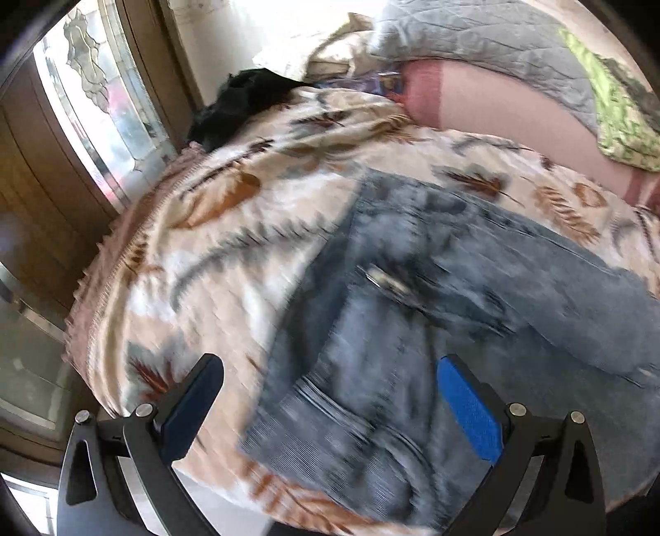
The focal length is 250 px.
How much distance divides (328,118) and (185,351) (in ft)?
1.657

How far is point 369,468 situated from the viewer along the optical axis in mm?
141

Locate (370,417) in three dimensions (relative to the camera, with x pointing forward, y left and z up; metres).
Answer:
(0.158, -0.029, -0.094)

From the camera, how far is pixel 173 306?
0.261 meters

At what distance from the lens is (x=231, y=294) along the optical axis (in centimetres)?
26.1

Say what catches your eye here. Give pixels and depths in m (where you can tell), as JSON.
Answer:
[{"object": "pink bolster", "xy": [507, 119], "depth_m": 0.386}, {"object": "jeans", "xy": [412, 330], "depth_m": 0.196}, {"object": "grey pillow", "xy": [474, 45]}]

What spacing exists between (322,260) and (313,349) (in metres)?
0.097

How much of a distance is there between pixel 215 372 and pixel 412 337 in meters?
0.151

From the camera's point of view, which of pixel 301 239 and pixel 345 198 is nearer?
pixel 301 239

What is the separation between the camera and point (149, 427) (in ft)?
0.176

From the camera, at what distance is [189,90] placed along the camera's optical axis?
72.2 cm

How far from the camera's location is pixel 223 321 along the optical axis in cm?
24.5

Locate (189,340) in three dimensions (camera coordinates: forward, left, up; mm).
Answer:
(236, 148, -61)

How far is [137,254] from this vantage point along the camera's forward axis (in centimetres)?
31.4

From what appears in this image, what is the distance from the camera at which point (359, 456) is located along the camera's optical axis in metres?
0.147

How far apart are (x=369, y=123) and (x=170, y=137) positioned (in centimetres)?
85.4

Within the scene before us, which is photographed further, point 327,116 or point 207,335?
point 327,116

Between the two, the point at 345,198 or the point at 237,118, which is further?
the point at 237,118
